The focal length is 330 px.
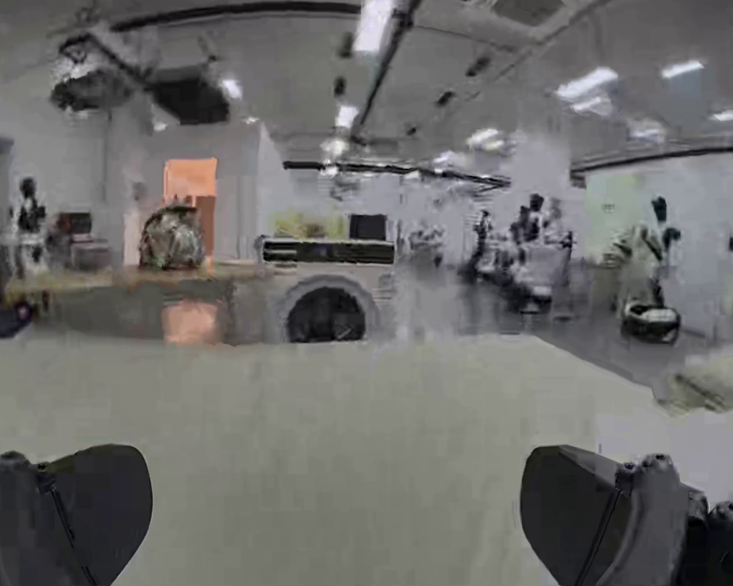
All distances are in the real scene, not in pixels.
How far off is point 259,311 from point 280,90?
315.76 inches

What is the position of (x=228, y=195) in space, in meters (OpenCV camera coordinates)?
(-2.636, -1.885, 5.807)

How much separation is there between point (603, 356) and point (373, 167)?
266.53 inches

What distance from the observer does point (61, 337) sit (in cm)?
69.4

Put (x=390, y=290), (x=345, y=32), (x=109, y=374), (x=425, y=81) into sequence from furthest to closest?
1. (x=425, y=81)
2. (x=345, y=32)
3. (x=390, y=290)
4. (x=109, y=374)

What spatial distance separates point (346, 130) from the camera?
7.76 m

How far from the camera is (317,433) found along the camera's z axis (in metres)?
0.48

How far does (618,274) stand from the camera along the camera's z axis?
3.73 metres

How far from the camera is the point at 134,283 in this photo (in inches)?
34.38

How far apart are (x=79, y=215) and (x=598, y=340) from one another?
733.5cm

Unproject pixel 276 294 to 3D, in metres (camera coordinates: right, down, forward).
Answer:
(-0.386, 0.007, 1.388)

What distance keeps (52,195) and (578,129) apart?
36.531ft

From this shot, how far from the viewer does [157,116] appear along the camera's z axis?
5232 mm

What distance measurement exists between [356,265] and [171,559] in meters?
1.27

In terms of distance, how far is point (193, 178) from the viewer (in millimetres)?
5664

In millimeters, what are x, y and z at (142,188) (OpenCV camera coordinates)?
(-4308, -2036, 5205)

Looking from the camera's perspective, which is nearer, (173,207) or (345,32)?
(173,207)

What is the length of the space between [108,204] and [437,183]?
7239 mm

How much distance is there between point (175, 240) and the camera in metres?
1.11

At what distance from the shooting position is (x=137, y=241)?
519.4 centimetres

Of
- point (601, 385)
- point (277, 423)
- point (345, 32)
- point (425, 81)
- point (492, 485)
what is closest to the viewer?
point (492, 485)

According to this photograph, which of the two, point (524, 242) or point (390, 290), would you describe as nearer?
point (390, 290)

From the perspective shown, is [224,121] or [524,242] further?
[224,121]
